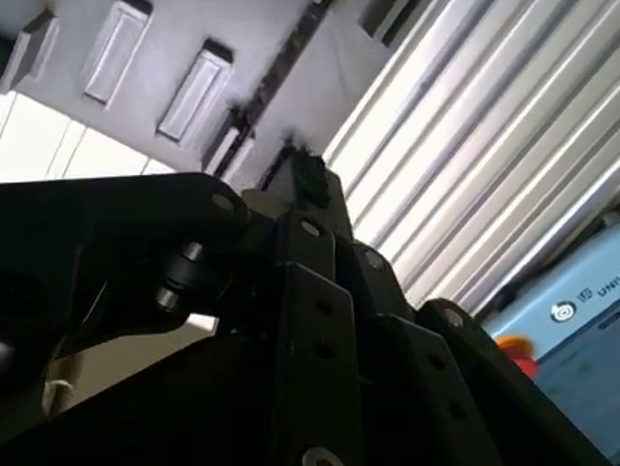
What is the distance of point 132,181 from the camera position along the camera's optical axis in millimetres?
102

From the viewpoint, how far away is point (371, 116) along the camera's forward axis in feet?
1.12

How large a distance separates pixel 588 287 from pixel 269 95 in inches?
9.61

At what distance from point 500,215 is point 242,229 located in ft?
1.03

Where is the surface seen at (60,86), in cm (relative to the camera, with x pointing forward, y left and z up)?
(29.9, 13.1, 7.7)

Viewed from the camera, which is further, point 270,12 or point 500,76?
point 500,76

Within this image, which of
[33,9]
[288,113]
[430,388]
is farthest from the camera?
[288,113]

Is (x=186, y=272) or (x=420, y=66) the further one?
(x=420, y=66)

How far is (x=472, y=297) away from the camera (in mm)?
424

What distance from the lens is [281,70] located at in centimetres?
30.1

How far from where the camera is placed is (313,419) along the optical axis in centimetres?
7.0

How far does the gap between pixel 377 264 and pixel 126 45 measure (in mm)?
219

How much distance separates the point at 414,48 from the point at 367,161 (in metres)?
0.07

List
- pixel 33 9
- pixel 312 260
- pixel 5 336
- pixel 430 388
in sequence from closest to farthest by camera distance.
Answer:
pixel 5 336, pixel 430 388, pixel 312 260, pixel 33 9

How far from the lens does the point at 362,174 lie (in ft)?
1.19

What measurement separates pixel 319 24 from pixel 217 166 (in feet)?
0.30

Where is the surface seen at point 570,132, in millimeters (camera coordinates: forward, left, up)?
(363, -159, 61)

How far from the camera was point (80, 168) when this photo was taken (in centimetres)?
33.5

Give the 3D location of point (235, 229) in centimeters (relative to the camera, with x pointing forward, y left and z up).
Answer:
(10.6, 1.4, 0.1)

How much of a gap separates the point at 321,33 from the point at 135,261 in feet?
0.78

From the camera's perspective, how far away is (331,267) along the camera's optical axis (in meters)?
0.11

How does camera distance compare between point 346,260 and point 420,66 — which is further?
point 420,66

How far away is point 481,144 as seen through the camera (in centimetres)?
36.0
